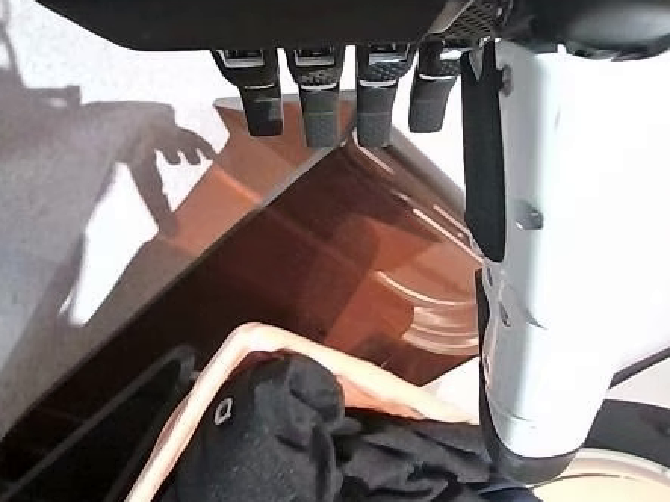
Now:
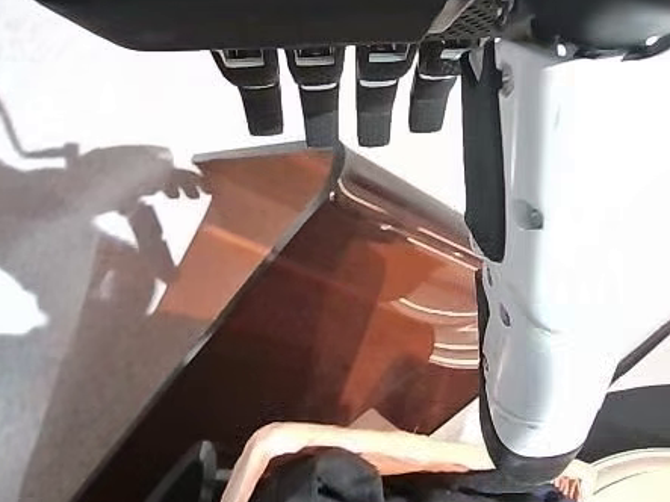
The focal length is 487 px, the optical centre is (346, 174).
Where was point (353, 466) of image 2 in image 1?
[320, 377]
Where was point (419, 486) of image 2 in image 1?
[376, 419]
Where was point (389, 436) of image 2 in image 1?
[358, 364]
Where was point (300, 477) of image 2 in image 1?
[272, 372]
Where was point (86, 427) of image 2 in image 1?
[69, 332]
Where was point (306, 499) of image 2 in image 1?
[274, 391]
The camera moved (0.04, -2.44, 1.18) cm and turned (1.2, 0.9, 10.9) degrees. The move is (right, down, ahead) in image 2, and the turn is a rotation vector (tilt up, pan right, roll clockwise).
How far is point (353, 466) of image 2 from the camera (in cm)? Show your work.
In image 1: (320, 377)
Lens distortion: small
Without the rotation = (320, 377) rotated by (-1.2, -0.9, -10.9) degrees = (352, 391)
Shift in y = 391 - 466 = -75 px
Pixels from centre = 391 - 174 = 217 px
Depth = (focal length * move down - pixels from centre * move ahead) / shift = (487 * (-2.44) - 217 * 1.18) / (-75) = (-1188.28 - 256.06) / (-75) = -1444.34 / (-75) = 19.3 cm
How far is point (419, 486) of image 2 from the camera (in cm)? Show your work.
In image 1: (376, 419)
Lens distortion: small
Without the rotation = (376, 419) rotated by (-1.2, -0.9, -10.9) degrees = (416, 422)
Shift in y = 422 - 486 = -64 px
Pixels from centre = 422 - 174 = 248 px
Depth = (focal length * move down - pixels from centre * move ahead) / shift = (487 * (-2.44) - 248 * 1.18) / (-64) = (-1188.28 - 292.64) / (-64) = -1480.92 / (-64) = 23.1 cm
